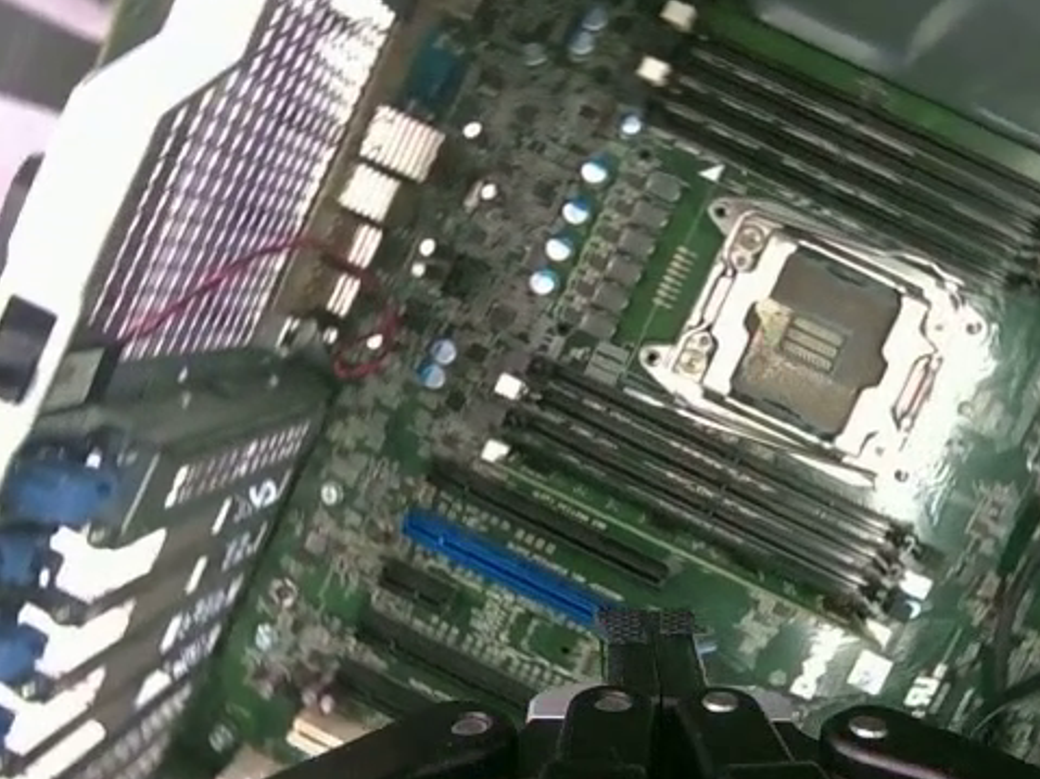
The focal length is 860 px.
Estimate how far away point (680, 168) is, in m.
0.295
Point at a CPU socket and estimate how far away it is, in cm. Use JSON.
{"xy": [817, 339], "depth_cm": 29.2}
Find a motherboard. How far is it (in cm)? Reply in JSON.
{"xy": [745, 339], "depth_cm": 28.9}
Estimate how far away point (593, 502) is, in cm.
30.0
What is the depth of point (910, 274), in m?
0.290
